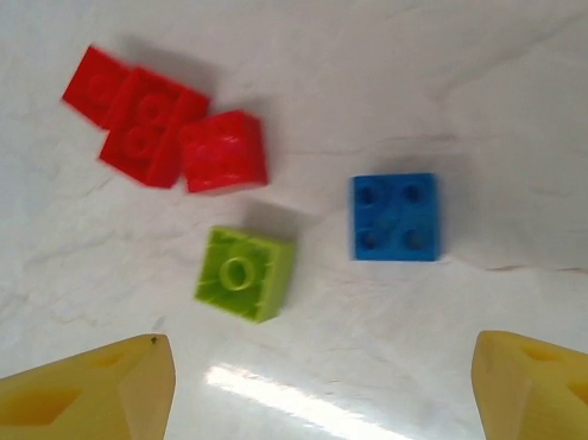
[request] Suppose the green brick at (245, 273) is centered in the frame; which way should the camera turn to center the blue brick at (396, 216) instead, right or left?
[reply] right
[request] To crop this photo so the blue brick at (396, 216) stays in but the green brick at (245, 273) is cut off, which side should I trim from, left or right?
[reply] left
